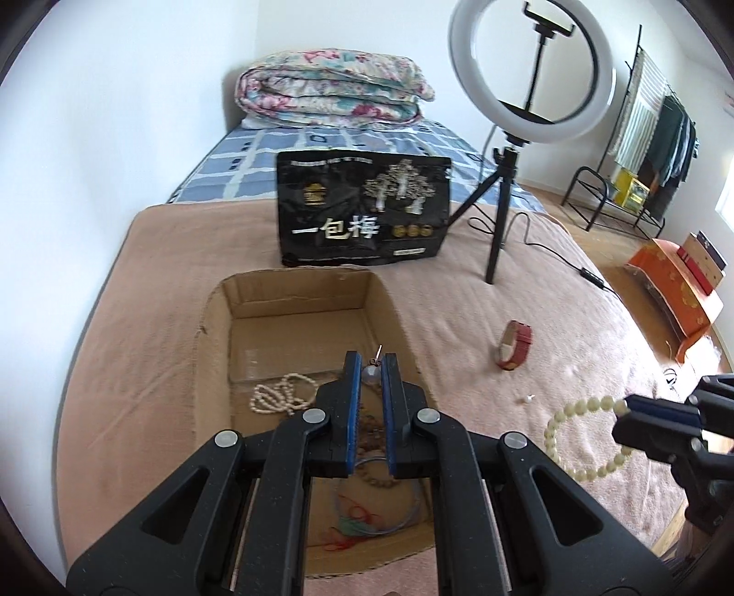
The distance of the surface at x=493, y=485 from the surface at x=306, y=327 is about 26.2 cm.
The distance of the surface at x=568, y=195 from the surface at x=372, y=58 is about 168.7 cm.
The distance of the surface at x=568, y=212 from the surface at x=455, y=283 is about 189.3 cm.
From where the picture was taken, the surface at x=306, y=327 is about 30.1 cm away.
